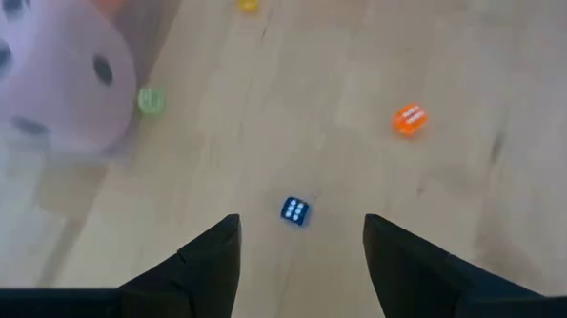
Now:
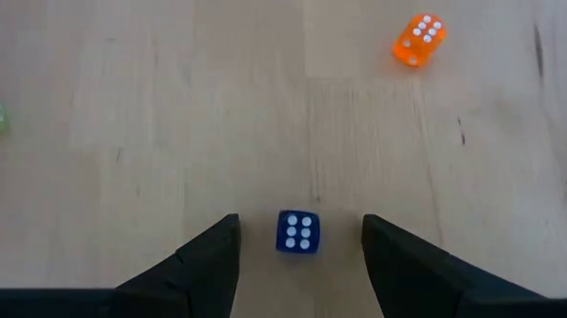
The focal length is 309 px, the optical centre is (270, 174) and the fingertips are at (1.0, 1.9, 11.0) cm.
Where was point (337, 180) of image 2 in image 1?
[331, 190]
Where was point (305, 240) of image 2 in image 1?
[296, 215]
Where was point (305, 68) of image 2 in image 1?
[335, 118]
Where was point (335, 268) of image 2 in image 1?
[316, 238]
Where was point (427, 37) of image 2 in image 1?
[412, 119]
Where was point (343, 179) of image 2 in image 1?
[334, 190]
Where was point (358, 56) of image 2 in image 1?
[371, 119]
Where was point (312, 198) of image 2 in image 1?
[311, 196]
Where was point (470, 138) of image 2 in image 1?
[424, 191]
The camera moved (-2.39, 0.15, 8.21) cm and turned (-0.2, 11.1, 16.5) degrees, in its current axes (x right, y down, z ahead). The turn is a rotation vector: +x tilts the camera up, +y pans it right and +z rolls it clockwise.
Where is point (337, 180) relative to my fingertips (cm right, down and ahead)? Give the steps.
Match in image 1: (331, 190)
Lens distortion: small
With the camera's turn undone = (331, 190) rotated by (0.2, -11.1, -16.5) degrees = (273, 179)
Shift in x = 273 - 337 = -64 px
Pixels from centre = 273 - 270 = 3 px
Depth = (focal length * move right - pixels from centre * move ahead) / shift = (309 * (-2.39) - 3 * 8.21) / (-64) = (-738.51 - 24.63) / (-64) = -763.14 / (-64) = 11.9 cm
Right of the camera = (x - centre x) * depth / focal length = (337 - 270) * 11.9 / 309 = 2.6 cm
Down from the camera = (y - centre y) * depth / focal length = (180 - 174) * 11.9 / 309 = 0.2 cm
Offset = (right, down, depth) - fingertips = (2.6, 0.2, 11.9) - (1.0, 1.9, 11.0) = (1.6, -1.7, 0.9) cm
Between the fingers? maybe
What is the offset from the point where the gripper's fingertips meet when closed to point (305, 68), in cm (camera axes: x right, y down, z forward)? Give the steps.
Match in image 1: (335, 118)
Lens distortion: small
With the camera's turn undone = (335, 118) rotated by (0.2, -11.1, -16.5) degrees = (257, 110)
Shift in x = 257 - 305 = -48 px
Pixels from centre = 257 - 270 = -13 px
Depth = (focal length * move right - pixels from centre * move ahead) / shift = (309 * (-2.39) - (-13) * 8.21) / (-48) = (-738.51 - (-106.73)) / (-48) = -631.78 / (-48) = 13.2 cm
Right of the camera = (x - centre x) * depth / focal length = (305 - 270) * 13.2 / 309 = 1.5 cm
Down from the camera = (y - centre y) * depth / focal length = (68 - 174) * 13.2 / 309 = -4.5 cm
Offset = (right, down, depth) - fingertips = (1.5, -4.5, 13.2) - (1.0, 1.9, 11.0) = (0.5, -6.4, 2.2) cm
Between the fingers? no
